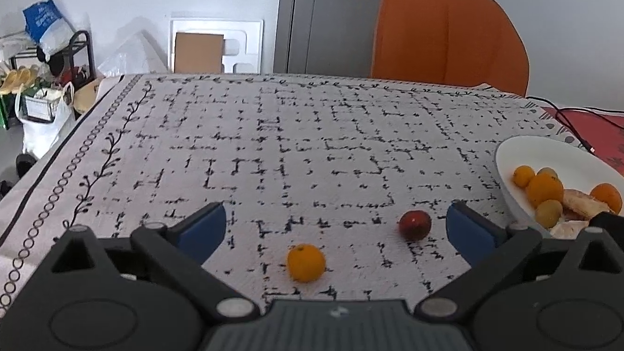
Prompt: A gripper sweeps horizontally across the image from the left edge to the right edge. Which does it pass first, the dark red fruit at pixel (415,225) or the small round brownish-green fruit at pixel (550,211)?
Response: The dark red fruit

Prompt: To pass between the small round brownish-green fruit at pixel (550,211) and the small orange at pixel (306,261) without going around either, which side of the small orange at pixel (306,261) should the fingers skim past, left or right?
Response: Right

Prompt: To make space for a caption beside the small orange at pixel (306,261), away from the dark red fruit at pixel (415,225), should the image be padded on the left or right edge?
Response: Left

